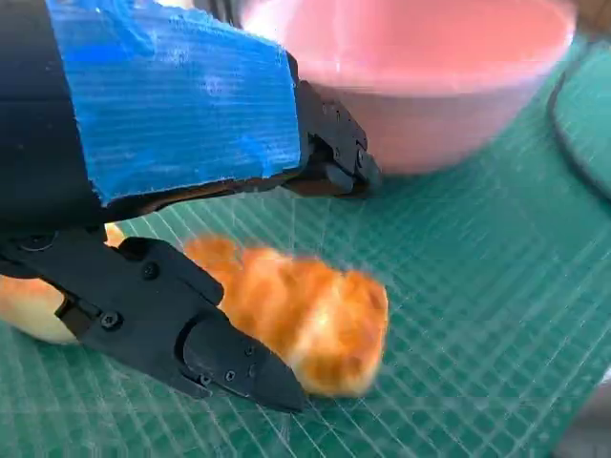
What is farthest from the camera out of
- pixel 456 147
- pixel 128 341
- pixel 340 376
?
pixel 456 147

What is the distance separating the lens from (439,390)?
172 mm

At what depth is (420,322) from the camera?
19.4cm

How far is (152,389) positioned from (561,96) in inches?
14.63

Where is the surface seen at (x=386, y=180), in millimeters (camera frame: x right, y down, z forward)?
(57, -35, 262)

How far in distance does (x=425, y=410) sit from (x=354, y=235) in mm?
106

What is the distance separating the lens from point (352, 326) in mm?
160

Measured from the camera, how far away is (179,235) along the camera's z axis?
0.808ft

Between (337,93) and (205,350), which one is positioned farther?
(337,93)

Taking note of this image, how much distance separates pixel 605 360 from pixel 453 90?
14.7 centimetres

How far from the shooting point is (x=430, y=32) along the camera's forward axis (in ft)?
1.00

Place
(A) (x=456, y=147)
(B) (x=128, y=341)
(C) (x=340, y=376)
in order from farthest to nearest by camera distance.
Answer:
1. (A) (x=456, y=147)
2. (C) (x=340, y=376)
3. (B) (x=128, y=341)

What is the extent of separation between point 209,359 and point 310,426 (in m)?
0.10

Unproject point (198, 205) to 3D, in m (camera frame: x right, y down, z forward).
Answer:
(-0.075, -0.018, 0.264)

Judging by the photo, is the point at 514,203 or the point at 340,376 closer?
the point at 340,376

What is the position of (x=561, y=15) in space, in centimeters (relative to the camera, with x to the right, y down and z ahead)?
(15.0, -12.6, 21.6)

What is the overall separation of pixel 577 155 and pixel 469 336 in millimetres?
175

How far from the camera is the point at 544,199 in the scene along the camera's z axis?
0.24 meters

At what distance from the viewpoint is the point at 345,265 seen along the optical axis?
221mm

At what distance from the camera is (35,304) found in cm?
17.6

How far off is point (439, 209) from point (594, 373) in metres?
0.12

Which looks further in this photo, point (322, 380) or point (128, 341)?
point (322, 380)

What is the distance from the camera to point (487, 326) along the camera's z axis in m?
0.19
